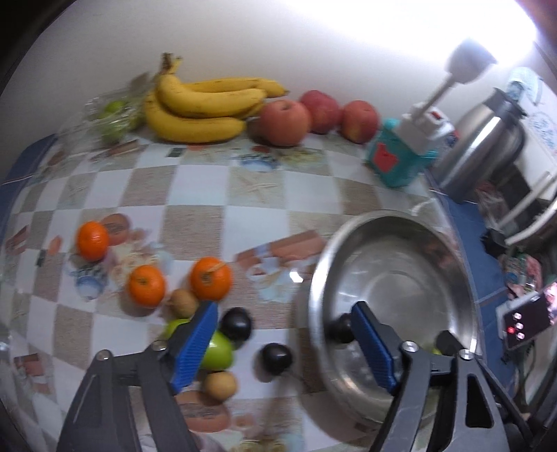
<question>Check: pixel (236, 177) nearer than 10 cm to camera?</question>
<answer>no</answer>
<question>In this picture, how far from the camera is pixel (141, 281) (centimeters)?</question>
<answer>14 cm</answer>
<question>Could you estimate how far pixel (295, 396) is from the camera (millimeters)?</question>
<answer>149 mm</answer>
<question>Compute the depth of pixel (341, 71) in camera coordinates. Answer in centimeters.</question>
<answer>28 cm</answer>
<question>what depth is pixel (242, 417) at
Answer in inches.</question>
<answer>5 in</answer>
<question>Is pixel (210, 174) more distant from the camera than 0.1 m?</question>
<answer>yes</answer>
